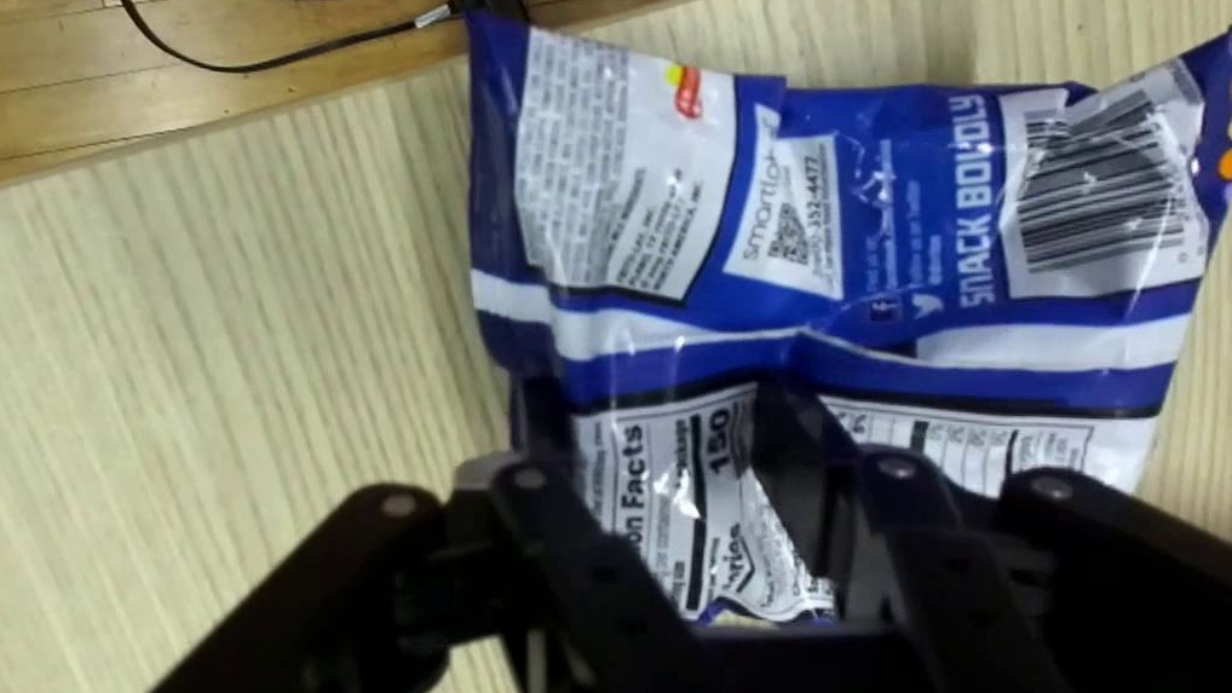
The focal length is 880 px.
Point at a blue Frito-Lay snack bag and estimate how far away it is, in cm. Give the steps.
Pixel: (925, 248)
Edges: (478, 315), (1185, 325)
Size in the image = sqrt((1185 - 478)^2 + (325 - 315)^2) = 707 px
True size ≈ 12.1 cm
Distance from the camera = focal length * true size / size in the image = 880 * 12.1 / 707 = 15.1 cm
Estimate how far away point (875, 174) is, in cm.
15.3
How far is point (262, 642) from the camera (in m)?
0.09
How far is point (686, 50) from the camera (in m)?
0.18
